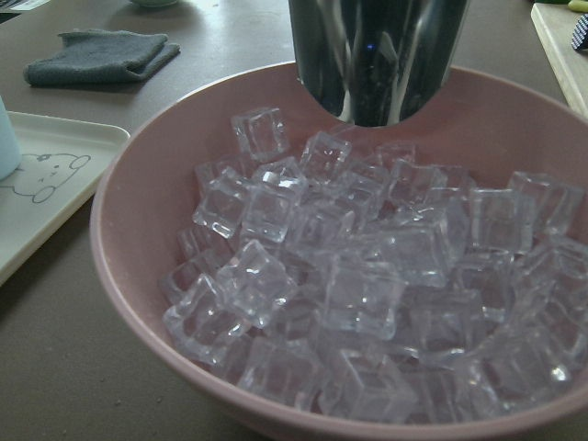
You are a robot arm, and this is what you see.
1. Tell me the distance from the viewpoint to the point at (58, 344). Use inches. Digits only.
8.7
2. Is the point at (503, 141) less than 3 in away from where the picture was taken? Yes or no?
no
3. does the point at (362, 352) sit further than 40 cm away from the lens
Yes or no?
no
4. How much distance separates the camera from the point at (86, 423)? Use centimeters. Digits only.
19.1
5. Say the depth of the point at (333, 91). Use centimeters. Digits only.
18.5
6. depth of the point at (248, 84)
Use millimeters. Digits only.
226
